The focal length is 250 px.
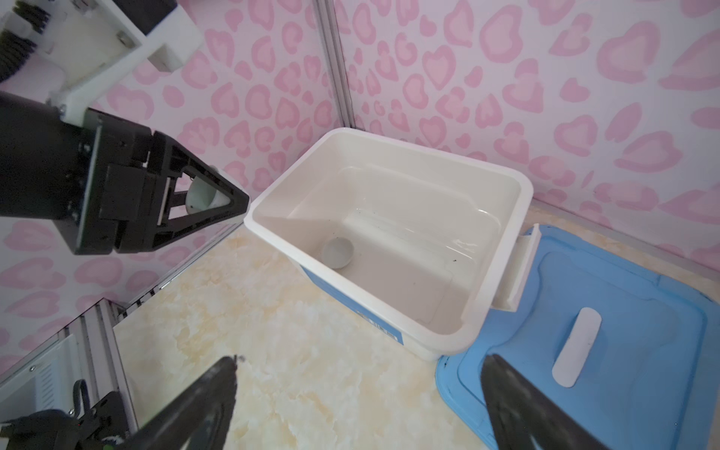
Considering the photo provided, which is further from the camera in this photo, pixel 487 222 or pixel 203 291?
pixel 203 291

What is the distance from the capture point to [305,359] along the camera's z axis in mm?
396

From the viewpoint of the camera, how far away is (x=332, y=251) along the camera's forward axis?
478 mm

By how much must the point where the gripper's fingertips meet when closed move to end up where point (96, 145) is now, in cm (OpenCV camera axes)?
(-11.8, -8.5, 2.1)

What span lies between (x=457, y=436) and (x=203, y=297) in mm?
480

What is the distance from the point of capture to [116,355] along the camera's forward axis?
0.46 m

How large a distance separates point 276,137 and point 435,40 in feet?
1.38

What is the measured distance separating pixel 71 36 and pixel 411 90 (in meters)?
0.56

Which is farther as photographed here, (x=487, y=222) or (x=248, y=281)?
(x=248, y=281)

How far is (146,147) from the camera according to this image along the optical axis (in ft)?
0.47

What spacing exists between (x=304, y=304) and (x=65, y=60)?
0.39 m

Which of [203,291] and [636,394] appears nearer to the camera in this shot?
[636,394]

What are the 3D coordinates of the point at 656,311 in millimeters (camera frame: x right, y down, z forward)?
(400, 107, 337)

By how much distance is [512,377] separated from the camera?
0.08m

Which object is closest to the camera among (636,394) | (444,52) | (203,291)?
(636,394)

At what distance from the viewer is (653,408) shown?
283mm

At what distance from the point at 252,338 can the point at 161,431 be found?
0.41 metres

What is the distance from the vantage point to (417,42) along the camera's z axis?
0.50 meters

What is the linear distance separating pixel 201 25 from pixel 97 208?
0.51 meters

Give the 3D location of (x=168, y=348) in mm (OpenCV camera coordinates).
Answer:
(-337, 204, 449)

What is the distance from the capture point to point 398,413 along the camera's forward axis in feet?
1.10

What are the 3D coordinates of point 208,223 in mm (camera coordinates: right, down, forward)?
(-110, -1, 185)

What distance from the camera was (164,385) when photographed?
1.348 ft

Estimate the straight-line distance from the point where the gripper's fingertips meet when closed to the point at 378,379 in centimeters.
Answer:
31.1

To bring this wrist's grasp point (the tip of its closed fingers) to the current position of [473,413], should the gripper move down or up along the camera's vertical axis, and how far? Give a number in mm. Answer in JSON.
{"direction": "down", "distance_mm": 164}

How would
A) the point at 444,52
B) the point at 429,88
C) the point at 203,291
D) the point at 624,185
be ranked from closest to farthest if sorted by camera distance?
the point at 624,185
the point at 444,52
the point at 203,291
the point at 429,88

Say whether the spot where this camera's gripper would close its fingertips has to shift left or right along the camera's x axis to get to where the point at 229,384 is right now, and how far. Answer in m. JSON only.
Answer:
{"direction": "left", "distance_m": 0.045}
